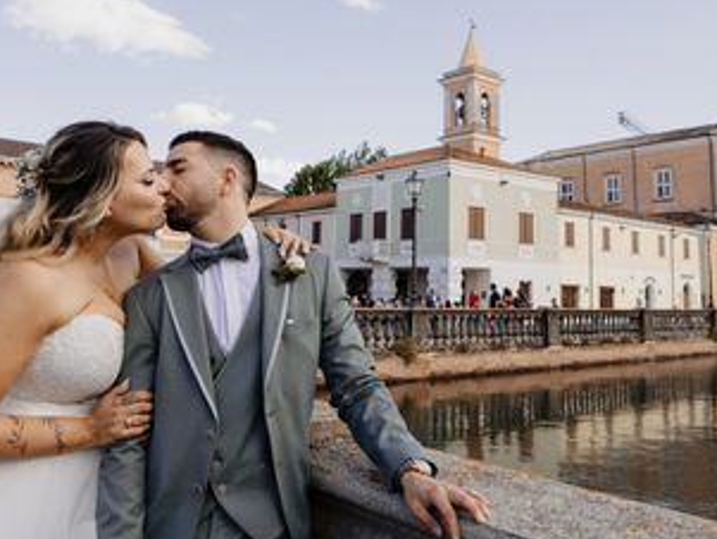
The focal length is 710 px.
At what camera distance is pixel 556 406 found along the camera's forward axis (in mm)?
17048

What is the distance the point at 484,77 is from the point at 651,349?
15527mm

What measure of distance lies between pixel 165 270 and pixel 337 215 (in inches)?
1279

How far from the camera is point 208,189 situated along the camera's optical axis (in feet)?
7.27

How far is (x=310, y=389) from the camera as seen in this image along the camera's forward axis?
2004 mm

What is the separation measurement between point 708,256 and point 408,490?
43876 mm

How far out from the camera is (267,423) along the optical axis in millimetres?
1862

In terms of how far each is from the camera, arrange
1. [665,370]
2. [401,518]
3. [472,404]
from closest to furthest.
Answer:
1. [401,518]
2. [472,404]
3. [665,370]

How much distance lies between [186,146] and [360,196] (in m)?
31.0

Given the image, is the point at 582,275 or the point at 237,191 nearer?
the point at 237,191

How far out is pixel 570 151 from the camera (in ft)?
154

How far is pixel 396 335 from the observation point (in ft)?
61.6

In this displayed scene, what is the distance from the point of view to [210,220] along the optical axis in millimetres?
2213

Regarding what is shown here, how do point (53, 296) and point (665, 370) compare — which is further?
point (665, 370)

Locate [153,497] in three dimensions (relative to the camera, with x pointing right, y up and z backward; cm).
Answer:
(-50, -55, -184)

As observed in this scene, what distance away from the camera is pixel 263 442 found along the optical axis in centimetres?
189

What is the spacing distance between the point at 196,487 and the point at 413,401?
14972mm

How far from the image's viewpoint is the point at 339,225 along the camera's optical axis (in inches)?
1341

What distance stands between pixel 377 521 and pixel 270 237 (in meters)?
0.87

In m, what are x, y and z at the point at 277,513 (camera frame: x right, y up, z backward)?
(-0.20, -0.60, -1.89)

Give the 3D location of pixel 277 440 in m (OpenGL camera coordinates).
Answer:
(-0.20, -0.42, -1.87)

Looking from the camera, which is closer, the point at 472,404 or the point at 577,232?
the point at 472,404

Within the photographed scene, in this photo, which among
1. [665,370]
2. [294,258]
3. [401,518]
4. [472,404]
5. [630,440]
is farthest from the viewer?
[665,370]
